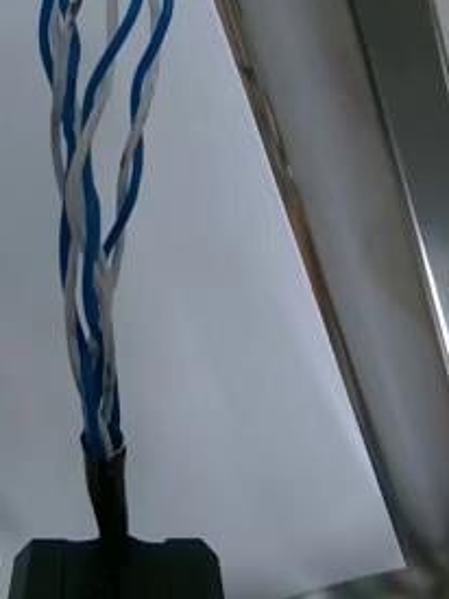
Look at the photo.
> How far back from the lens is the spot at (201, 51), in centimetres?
Close to 14.3 centimetres.
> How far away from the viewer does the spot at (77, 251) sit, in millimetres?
Roughly 154 millimetres from the viewpoint.
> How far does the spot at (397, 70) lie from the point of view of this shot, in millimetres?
I'd say 121 millimetres.
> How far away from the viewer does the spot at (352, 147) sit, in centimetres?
13.9 centimetres.
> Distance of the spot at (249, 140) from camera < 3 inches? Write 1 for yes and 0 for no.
0
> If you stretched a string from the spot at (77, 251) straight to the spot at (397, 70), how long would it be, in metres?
It comes to 0.065 metres.
